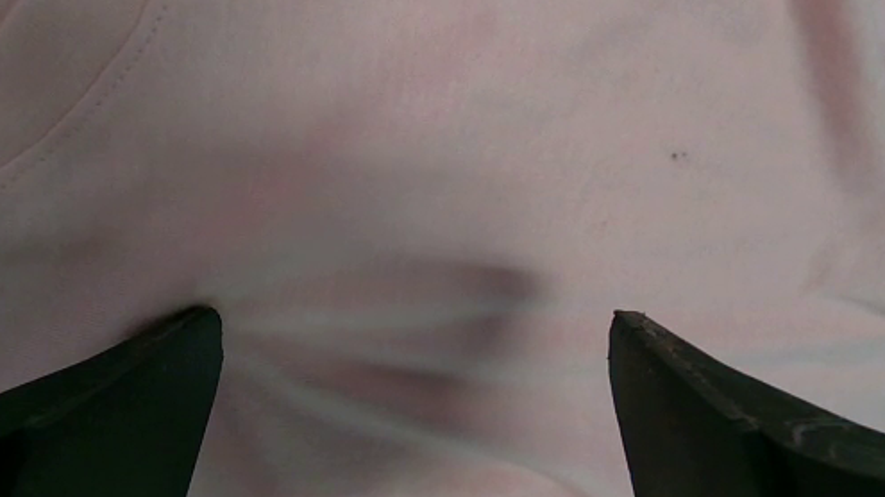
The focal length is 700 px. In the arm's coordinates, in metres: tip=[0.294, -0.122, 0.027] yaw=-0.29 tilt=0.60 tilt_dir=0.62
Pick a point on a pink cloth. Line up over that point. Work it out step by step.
Pink cloth: at (422, 92)
Spot straight below the gripper: (384, 290)
Gap right in the image ~ 0.009 m
Gap up in the image ~ 0.046 m
Image right, in the arm's axes = (cos(yaw), sin(yaw)) = (cos(-0.29), sin(-0.29)) = (0.958, -0.286)
Image up, in the arm's axes = (-sin(yaw), cos(yaw)) = (0.286, 0.958)
Move = gap right * image right + gap up * image up = 0.009 * (0.958, -0.286) + 0.046 * (0.286, 0.958) = (0.022, 0.041) m
Target = tip + move = (0.294, -0.122) + (0.022, 0.041) = (0.316, -0.081) m
Length of the move = sqrt(0.022**2 + 0.041**2) = 0.047 m
Already lined up (within 0.02 m)? 0.047 >= 0.02, so no
